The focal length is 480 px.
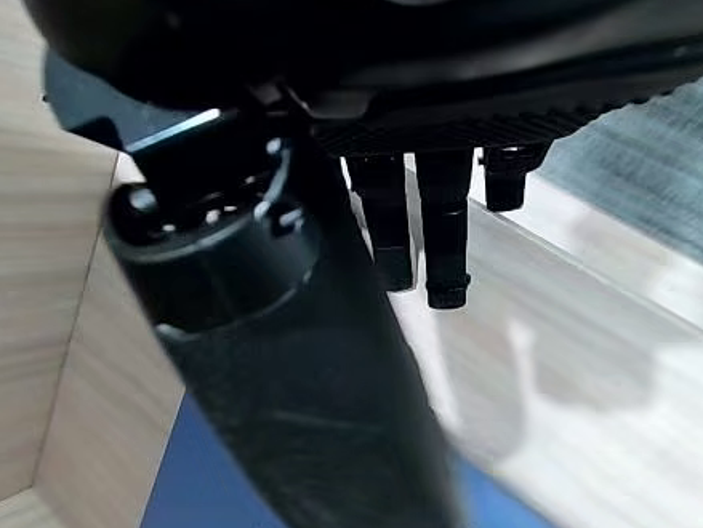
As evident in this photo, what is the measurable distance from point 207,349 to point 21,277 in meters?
0.31

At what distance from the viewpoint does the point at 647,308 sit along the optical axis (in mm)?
164

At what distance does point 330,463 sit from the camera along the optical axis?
0.07m

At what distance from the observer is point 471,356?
0.20 m

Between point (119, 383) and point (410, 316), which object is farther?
point (119, 383)

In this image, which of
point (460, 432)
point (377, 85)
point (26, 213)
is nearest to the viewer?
point (377, 85)

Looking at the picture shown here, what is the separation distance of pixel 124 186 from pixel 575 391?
0.17 meters

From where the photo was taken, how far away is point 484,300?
193 mm

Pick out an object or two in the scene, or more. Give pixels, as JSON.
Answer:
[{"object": "shelf board", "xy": [647, 412]}]

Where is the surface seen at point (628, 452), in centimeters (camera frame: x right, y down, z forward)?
(10.2, 6.9, 17.0)

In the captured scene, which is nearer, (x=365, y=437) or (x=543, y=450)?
(x=365, y=437)

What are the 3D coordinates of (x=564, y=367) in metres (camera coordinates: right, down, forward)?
(0.081, 0.039, 0.180)

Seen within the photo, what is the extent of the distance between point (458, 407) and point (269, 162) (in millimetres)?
170

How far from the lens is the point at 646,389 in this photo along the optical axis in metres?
0.17

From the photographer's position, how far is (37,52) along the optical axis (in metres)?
0.25

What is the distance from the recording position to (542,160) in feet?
0.42

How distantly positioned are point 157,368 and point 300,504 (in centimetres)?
27.8

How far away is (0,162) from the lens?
0.27m
